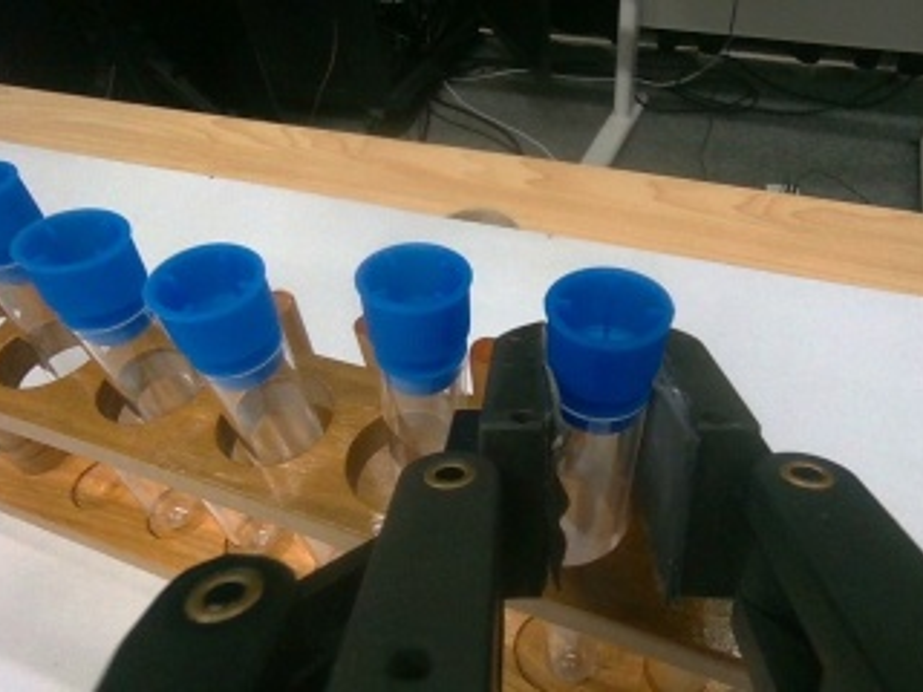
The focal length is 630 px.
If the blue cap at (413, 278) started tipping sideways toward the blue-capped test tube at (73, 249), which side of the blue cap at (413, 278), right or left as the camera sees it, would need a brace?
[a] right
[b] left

b

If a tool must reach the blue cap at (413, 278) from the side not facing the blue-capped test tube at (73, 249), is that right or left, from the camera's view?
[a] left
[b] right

b

